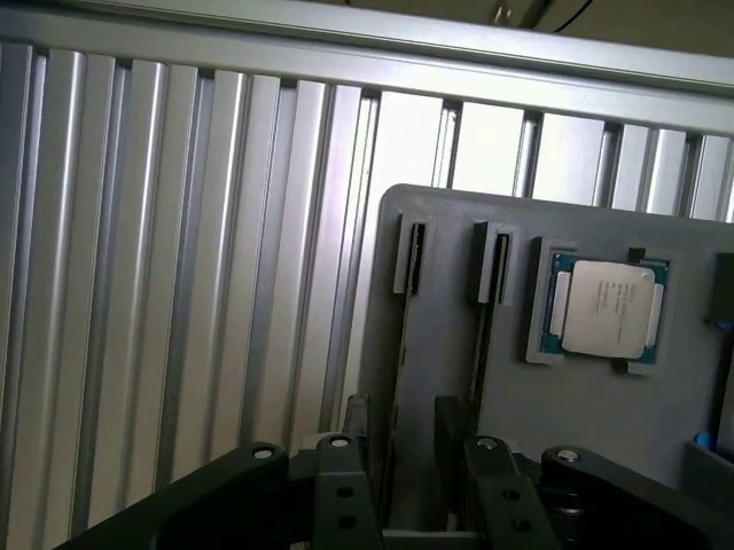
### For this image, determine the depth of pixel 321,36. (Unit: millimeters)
216 mm.

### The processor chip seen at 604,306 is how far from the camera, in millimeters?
200 mm.

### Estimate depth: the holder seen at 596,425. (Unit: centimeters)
21.6 cm.

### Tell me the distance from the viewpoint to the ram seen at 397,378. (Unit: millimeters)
199 mm.

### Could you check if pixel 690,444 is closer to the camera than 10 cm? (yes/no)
No.

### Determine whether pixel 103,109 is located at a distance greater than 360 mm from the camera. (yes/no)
No.

